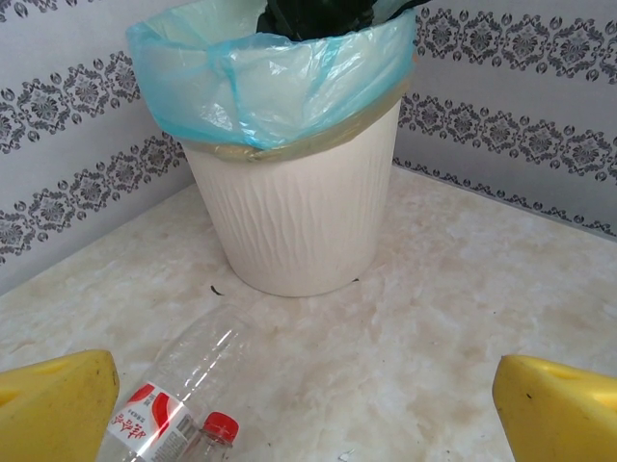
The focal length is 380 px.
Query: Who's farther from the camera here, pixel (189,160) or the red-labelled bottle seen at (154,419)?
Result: pixel (189,160)
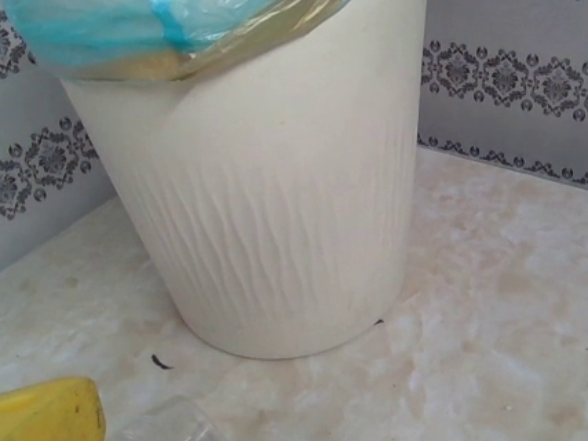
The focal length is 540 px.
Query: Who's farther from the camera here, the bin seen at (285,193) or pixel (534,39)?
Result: pixel (534,39)
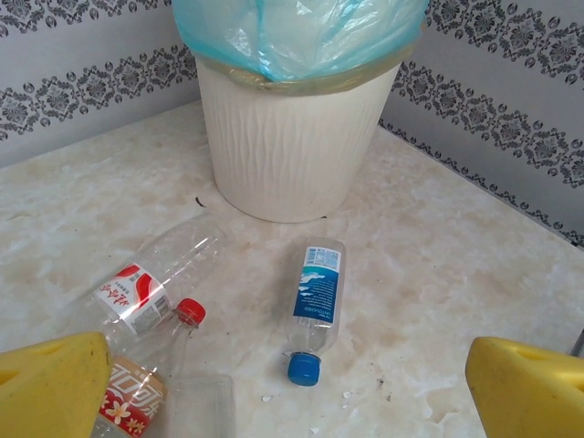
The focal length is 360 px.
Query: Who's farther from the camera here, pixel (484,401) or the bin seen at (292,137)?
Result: bin seen at (292,137)
